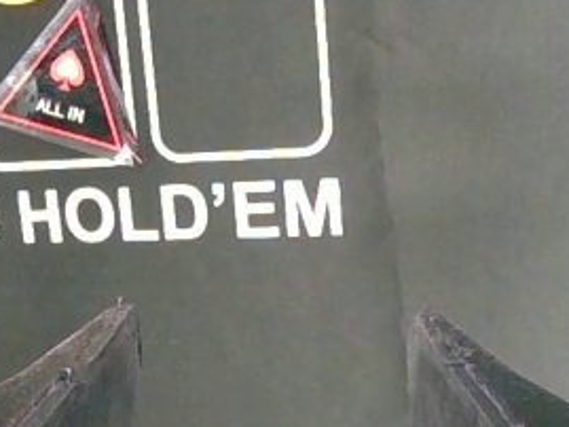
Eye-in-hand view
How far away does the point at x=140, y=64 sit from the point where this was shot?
Approx. 32.4 cm
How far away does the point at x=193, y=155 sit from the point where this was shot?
Approx. 32.5 cm
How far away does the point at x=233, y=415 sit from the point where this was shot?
Approx. 34.3 cm
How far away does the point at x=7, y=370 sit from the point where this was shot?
Approx. 36.5 cm
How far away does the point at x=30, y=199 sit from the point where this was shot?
Approx. 34.6 cm
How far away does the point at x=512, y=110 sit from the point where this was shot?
Approx. 29.5 cm
